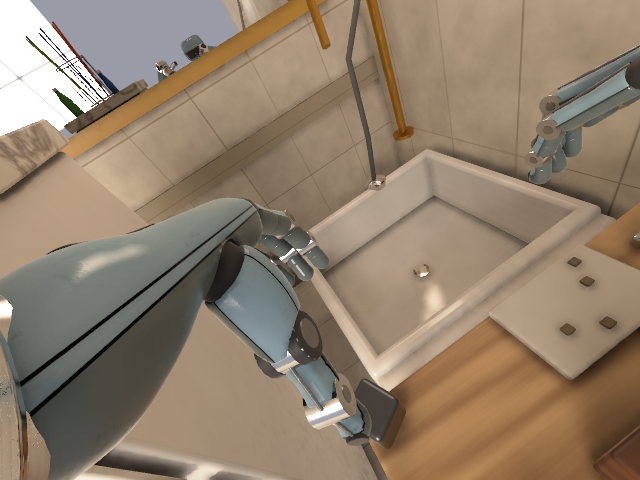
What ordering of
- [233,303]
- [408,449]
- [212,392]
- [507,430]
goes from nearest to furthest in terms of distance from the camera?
[233,303] → [507,430] → [408,449] → [212,392]

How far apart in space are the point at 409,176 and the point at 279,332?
1370 millimetres

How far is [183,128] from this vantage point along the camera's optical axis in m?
1.190

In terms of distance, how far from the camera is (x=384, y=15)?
3.725 feet

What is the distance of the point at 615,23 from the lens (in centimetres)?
58.8

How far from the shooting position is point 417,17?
39.54 inches

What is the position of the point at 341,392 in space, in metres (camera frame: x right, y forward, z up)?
(0.010, 0.124, -0.069)

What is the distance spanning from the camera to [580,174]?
33.03 inches

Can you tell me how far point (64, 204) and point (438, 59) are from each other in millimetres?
1211

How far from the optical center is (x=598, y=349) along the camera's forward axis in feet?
1.133

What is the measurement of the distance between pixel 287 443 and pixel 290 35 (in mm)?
1437

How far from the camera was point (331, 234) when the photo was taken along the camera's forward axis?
4.382 ft

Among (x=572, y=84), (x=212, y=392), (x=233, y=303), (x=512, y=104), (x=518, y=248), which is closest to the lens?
(x=233, y=303)

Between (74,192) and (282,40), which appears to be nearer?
(74,192)

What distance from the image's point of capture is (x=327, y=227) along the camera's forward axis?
1.304 m

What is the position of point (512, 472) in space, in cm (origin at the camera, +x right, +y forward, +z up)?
(22.1, 31.6, -26.7)

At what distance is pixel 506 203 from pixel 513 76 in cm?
44.2

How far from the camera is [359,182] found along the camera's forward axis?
1.703 m

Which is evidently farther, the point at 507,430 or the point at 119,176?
the point at 119,176

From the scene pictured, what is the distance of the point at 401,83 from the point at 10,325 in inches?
59.98

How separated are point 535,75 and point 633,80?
85.6 cm

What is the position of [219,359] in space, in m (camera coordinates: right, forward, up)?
(-0.198, 0.544, -0.236)

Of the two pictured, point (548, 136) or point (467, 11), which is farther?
point (467, 11)
